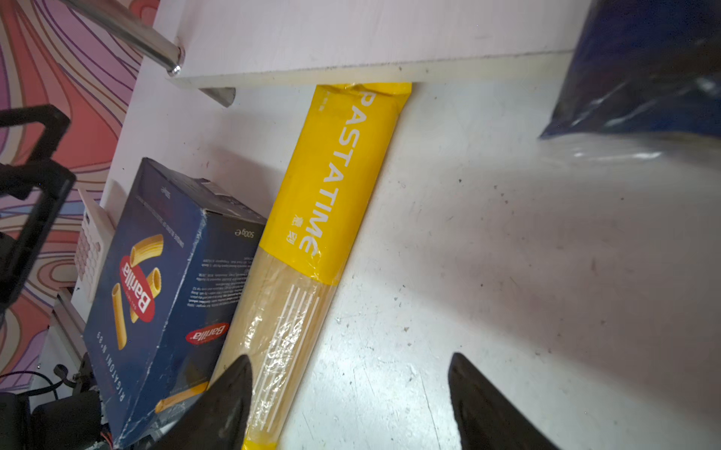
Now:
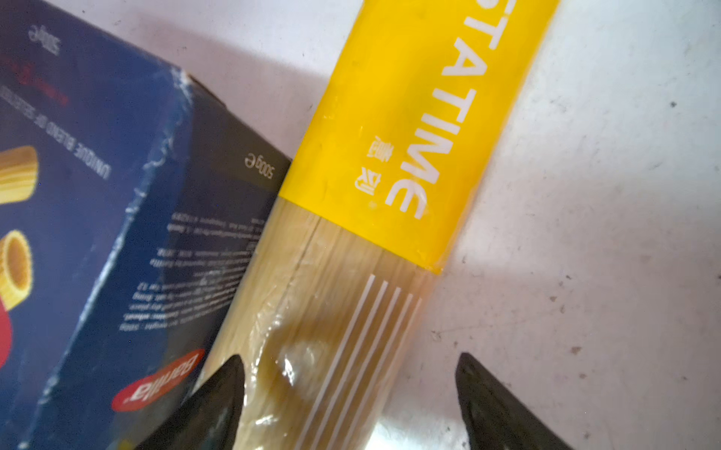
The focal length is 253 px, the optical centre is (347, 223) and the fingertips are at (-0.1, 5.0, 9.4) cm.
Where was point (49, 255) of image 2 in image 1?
[165, 277]
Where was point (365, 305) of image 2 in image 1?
[290, 301]
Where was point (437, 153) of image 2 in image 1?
[321, 221]
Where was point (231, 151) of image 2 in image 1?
[227, 231]
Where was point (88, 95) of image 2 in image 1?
[178, 215]
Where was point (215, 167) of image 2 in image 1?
[220, 239]
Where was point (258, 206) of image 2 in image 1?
[248, 251]
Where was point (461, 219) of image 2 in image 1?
[349, 253]
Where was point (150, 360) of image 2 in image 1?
[199, 321]
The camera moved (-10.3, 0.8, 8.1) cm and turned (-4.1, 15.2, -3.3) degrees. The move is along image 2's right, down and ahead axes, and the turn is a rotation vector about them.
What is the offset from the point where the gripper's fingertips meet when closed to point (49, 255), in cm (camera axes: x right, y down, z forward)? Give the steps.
Same point in image 1: (165, 277)
Lens distortion: small, but non-square pixels can throw off triangulation
Estimated depth: about 7.6 cm
Right of the camera = (x - centre x) * depth / focal length = (49 - 347) * 7.6 / 253 = -9.0 cm
Down from the camera = (y - centre y) * depth / focal length = (255 - 223) * 7.6 / 253 = 1.0 cm
Offset = (right, down, depth) - fingertips = (-9.0, 1.0, 7.6) - (-0.1, 5.0, 9.4) = (-8.9, -4.0, -1.8) cm
Between the fingers? no
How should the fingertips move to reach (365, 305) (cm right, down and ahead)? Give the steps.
Same point in image 1: (290, 301)
Lens distortion: small
Without the rotation = (290, 301) rotated by (4.1, -15.2, 3.3) degrees = (211, 283)
Disparity in x = 211 - 365 = -154 px
Pixels from centre = 211 - 347 = -136 px
Depth = (focal length * move right - pixels from centre * move ahead) / disparity = (253 * (-10.3) - (-136) * 8.1) / (-154) = (-2605.9 - (-1101.6)) / (-154) = -1504.3 / (-154) = 9.8 cm
Right of the camera: about 0.7 cm
Down from the camera: about 3.0 cm
Offset = (right, down, depth) - fingertips = (0.7, 3.0, 9.8) - (-0.1, 5.0, 9.4) = (0.8, -2.0, 0.4) cm
Between the fingers? maybe
